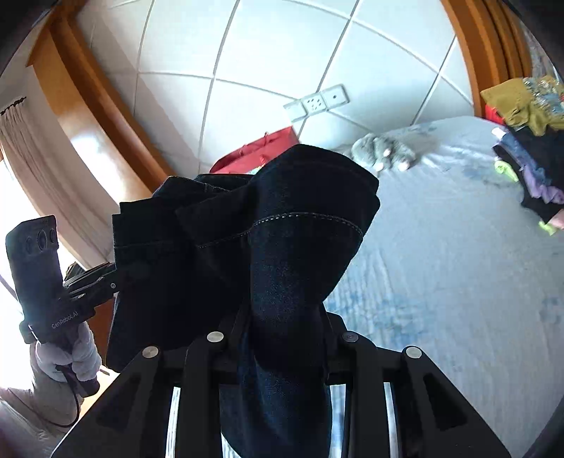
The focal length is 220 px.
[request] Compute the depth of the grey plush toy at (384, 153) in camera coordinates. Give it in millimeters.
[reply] Maybe 423 millimeters.
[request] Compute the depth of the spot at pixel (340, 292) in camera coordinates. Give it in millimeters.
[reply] Maybe 319 millimeters.
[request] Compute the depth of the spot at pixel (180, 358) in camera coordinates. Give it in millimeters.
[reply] Maybe 69 millimeters.
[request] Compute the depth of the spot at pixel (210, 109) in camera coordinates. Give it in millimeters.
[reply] Maybe 746 millimeters.
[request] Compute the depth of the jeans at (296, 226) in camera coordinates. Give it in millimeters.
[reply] Maybe 92 millimeters.
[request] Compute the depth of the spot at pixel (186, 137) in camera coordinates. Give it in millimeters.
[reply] Maybe 843 millimeters.
